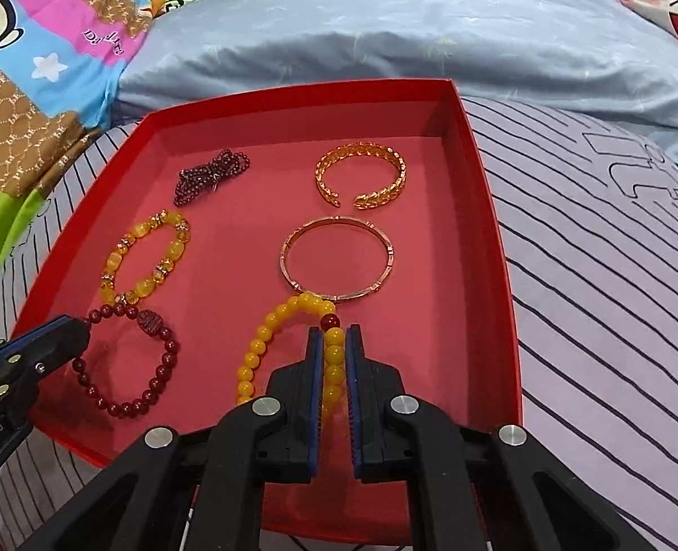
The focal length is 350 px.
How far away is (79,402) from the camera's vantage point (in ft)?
0.492

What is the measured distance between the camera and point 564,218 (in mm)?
175

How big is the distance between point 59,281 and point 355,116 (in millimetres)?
224

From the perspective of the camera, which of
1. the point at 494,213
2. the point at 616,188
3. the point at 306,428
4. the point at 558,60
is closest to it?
the point at 306,428

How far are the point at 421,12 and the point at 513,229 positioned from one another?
32.8 centimetres

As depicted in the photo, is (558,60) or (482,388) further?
(558,60)

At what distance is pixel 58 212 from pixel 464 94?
1.454 ft

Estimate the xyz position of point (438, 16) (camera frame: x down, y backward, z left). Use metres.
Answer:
(-0.300, -0.312, -0.118)

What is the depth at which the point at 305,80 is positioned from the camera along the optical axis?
13.72 inches

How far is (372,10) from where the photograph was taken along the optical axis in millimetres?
340

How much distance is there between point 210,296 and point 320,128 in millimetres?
140

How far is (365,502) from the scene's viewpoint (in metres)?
0.116

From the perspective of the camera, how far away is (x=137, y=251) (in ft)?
0.684

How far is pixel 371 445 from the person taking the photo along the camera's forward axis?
0.071 meters

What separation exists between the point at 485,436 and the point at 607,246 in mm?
160

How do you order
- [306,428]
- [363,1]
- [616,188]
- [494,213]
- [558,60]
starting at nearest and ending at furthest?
1. [306,428]
2. [494,213]
3. [616,188]
4. [558,60]
5. [363,1]

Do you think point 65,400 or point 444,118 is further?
point 444,118

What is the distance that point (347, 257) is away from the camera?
0.183 metres

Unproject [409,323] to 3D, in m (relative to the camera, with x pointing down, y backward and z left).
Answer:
(0.022, -0.157, -0.032)

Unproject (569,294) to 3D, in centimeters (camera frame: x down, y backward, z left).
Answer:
(1.2, -15.0, -11.8)

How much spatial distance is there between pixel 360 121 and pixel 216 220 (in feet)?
0.391

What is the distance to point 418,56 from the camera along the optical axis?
0.986ft

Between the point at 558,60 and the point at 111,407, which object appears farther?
the point at 558,60
